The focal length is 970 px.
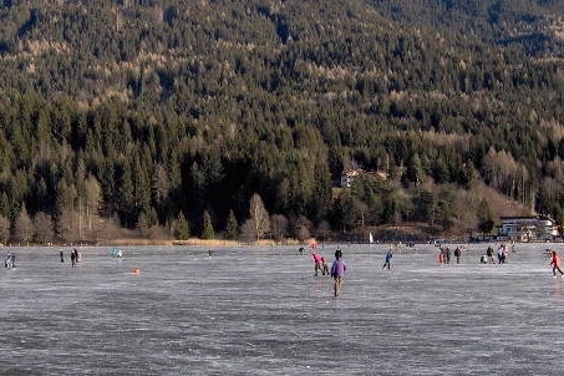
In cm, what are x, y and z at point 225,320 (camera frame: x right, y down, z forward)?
(-182, 430, 3163)

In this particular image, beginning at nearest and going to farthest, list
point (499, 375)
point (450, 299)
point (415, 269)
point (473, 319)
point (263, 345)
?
point (499, 375)
point (263, 345)
point (473, 319)
point (450, 299)
point (415, 269)

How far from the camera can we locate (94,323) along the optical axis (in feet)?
103

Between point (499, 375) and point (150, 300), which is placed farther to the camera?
point (150, 300)

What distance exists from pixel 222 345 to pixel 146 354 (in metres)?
2.32

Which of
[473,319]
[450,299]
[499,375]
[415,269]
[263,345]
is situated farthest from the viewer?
[415,269]

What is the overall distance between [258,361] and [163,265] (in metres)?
53.0

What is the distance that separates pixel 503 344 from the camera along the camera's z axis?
2544 cm

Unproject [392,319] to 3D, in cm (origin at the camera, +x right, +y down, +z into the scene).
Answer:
(361, 428, 3178)

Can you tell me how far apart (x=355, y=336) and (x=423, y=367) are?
5.54m

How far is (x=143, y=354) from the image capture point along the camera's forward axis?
24.1 meters

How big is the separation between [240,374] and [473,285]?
2922cm

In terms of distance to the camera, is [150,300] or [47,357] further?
[150,300]

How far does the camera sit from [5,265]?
7536 centimetres

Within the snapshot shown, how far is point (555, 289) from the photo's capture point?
147 ft

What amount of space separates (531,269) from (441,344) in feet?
136

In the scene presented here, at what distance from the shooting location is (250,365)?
72.8 feet

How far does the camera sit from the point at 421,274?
2352 inches

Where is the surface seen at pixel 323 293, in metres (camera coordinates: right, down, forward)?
(1.83, 4.68, 43.39)

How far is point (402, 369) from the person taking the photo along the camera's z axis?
21558mm

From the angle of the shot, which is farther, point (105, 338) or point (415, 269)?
point (415, 269)

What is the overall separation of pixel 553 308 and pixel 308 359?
1522cm

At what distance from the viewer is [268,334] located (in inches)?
1095
